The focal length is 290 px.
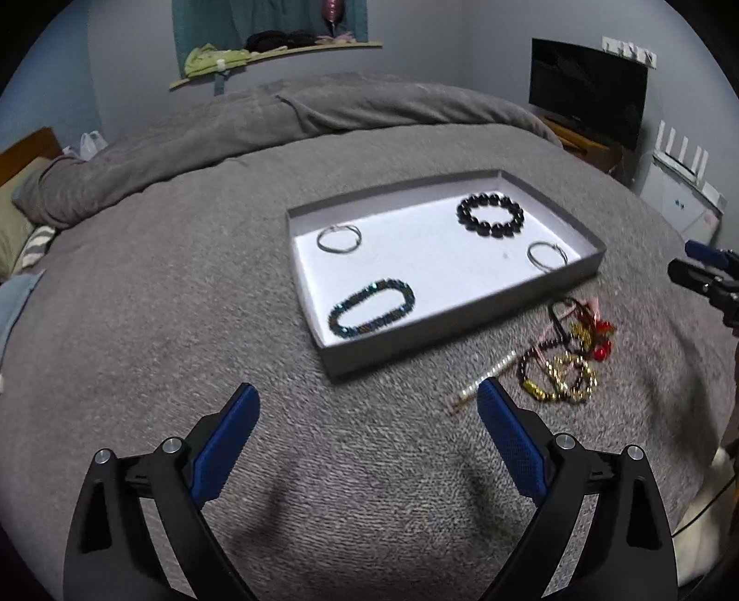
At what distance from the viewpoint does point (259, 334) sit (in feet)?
0.714

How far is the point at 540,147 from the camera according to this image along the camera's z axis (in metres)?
0.543

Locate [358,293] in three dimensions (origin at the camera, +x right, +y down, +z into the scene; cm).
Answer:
(-0.9, -0.6, 23.2)

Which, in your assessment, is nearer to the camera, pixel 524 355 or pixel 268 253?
pixel 524 355

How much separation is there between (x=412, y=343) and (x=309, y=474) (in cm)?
10.5

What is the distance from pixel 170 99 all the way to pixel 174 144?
1613mm

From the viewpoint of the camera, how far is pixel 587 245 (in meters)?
0.241

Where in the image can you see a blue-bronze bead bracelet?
(372, 309)

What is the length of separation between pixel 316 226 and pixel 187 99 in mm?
2159

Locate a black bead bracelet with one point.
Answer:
[490,215]

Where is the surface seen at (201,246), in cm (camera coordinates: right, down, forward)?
(-21.9, -7.1, 32.2)

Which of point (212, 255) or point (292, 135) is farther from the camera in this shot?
point (292, 135)

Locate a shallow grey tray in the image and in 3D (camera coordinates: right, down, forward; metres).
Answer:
[467,319], at (0.067, 0.013, 0.188)

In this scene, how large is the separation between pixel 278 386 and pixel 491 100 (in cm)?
91.1

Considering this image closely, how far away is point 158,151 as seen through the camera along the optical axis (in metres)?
0.537

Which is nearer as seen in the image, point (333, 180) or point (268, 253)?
point (268, 253)

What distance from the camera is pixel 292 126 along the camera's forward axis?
1.923 feet

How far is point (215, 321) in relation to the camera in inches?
9.20

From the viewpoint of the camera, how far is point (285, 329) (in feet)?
0.721

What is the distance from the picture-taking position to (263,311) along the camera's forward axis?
235 millimetres
